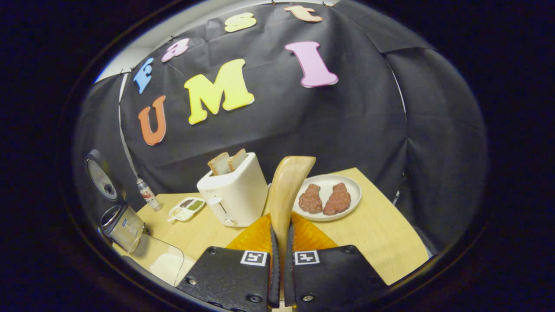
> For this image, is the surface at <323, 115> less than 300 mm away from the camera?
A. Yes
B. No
B. No
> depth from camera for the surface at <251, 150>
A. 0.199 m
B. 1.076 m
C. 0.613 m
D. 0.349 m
C. 0.613 m
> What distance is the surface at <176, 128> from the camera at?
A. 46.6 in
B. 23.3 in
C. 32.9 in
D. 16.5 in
B. 23.3 in
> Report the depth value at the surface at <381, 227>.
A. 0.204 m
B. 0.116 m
A. 0.204 m
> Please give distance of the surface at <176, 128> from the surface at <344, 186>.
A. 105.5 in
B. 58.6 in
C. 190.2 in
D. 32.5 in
D. 32.5 in
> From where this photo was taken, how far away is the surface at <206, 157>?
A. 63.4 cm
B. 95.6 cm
A. 63.4 cm
